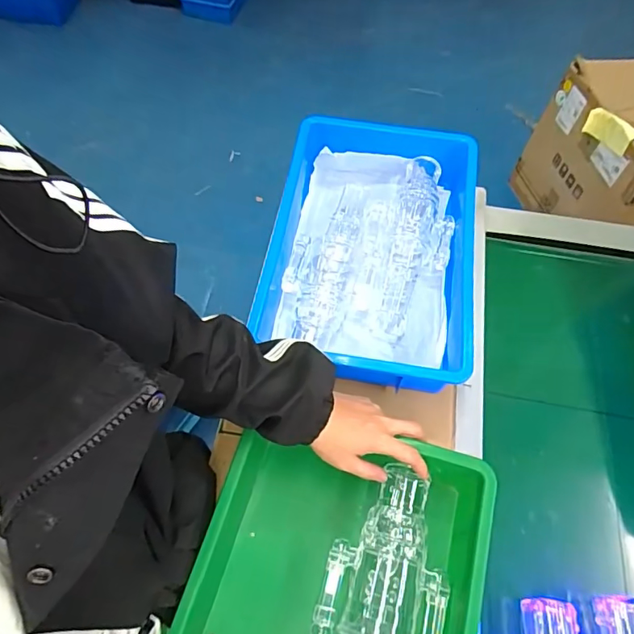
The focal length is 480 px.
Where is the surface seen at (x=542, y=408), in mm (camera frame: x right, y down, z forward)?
(305, 124, 646)

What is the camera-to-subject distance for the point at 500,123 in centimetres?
212.2

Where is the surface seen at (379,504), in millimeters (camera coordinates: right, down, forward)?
(70, 209, 533)

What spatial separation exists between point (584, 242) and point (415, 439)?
1.774 ft

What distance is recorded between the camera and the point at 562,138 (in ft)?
3.929

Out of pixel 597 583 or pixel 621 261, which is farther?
pixel 621 261

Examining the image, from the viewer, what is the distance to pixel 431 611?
0.492 m

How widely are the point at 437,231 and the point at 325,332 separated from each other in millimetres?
245

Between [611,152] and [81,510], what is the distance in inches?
47.60

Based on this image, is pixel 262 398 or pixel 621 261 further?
pixel 621 261

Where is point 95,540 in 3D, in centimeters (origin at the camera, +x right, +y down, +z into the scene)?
(-11.1, 11.2, 23.9)

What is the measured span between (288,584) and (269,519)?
73mm

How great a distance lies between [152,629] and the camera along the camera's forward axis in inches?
17.20

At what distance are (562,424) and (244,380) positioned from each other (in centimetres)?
43.8

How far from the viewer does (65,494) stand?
21.8 centimetres

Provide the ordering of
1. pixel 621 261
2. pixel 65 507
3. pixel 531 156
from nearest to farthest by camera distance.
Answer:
1. pixel 65 507
2. pixel 621 261
3. pixel 531 156

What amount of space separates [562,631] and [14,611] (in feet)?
1.641

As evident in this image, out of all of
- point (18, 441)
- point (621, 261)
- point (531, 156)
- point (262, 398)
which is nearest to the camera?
point (18, 441)

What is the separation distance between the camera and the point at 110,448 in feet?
0.754

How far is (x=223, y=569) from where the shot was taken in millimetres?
551

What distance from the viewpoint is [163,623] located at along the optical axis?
468 millimetres

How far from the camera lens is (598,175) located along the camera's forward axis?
42.85 inches

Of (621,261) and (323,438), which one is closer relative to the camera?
(323,438)
